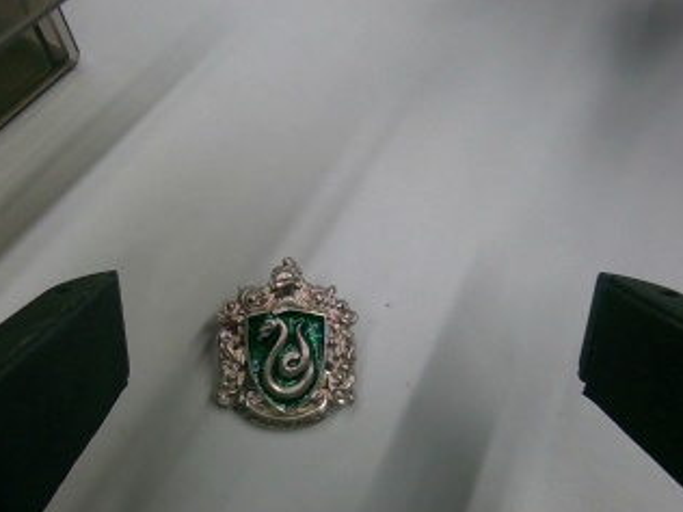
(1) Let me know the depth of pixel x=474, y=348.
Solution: 5.1 in.
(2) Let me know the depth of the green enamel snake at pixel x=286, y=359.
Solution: 4.4 in.
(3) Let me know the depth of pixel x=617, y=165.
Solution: 6.6 in.
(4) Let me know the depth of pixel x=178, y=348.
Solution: 4.7 in.
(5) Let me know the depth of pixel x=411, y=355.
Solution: 5.0 in.
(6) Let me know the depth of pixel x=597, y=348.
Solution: 3.1 in.
